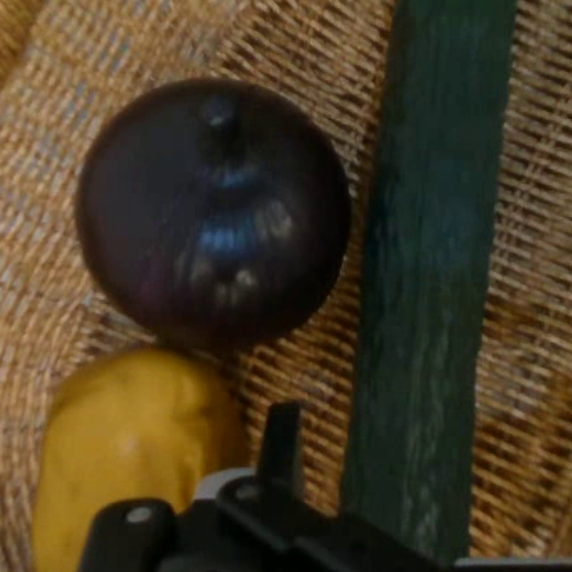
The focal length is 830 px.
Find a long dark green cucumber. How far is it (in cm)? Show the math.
Pixel: (431, 242)
Opposite edges: (365, 245), (489, 256)
Size in the image = sqrt((489 - 365)**2 + (256 - 245)**2) = 124 px
Physical size ~ 3.6 cm
Distance from the camera = focal length * physical size / size in the image = 830 * 3.6 / 124 = 24.1 cm
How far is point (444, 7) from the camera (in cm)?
25.2
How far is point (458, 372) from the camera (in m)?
0.228
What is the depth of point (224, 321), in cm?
23.3
